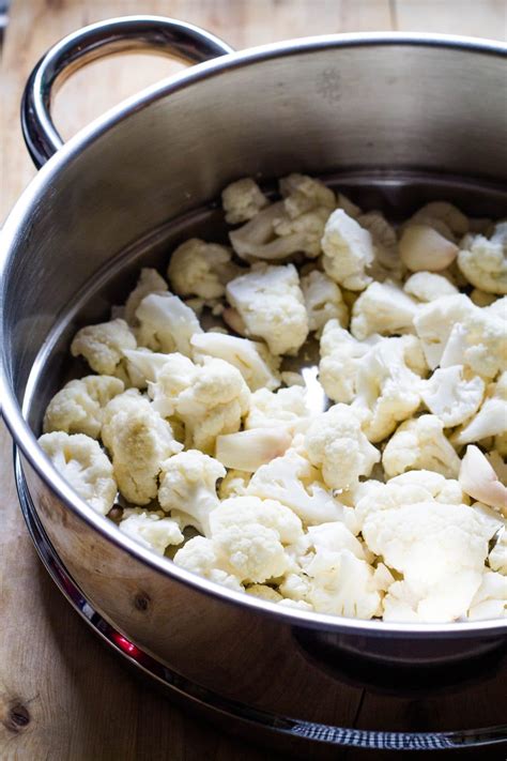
(1) whats closer to the camera the cauliflower floret at 429,559 or the pot handle at 96,48
Answer in JSON.
Solution: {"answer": "cauliflower floret"}
(2) I'd like to know the width of the cauliflower floret at 429,559. Measure in cm. Answer in JSON.
Solution: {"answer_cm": 4.1}
(3) Tell me how far it is between the cauliflower floret at 429,559 and the pot handle at 96,48. Measure in cm. Answer in JSON.
Solution: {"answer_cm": 23.5}
